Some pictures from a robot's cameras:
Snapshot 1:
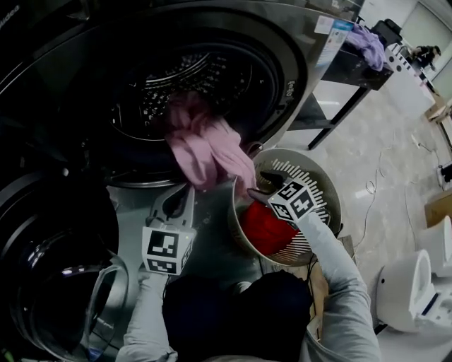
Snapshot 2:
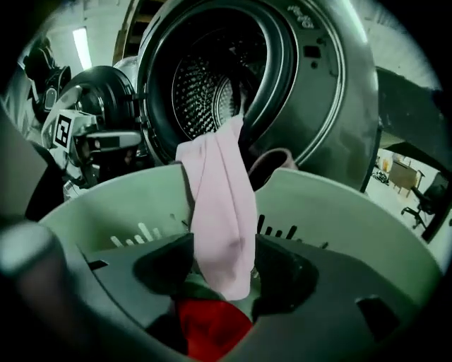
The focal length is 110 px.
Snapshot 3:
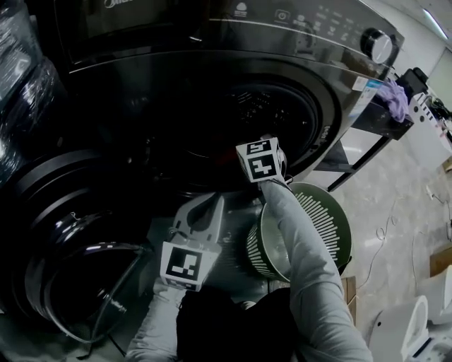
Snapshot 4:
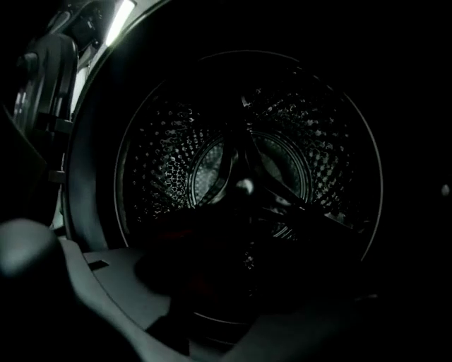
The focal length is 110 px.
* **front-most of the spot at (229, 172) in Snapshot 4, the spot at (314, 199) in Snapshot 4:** spot at (314, 199) in Snapshot 4
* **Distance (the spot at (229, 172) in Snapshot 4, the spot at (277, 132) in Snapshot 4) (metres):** 0.241
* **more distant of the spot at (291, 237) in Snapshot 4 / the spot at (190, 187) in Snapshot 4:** spot at (190, 187) in Snapshot 4
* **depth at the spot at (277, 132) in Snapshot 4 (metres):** 0.354
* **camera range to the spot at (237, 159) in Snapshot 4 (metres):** 0.434
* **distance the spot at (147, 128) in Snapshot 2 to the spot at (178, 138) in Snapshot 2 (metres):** 0.124
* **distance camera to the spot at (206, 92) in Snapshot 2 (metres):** 0.478
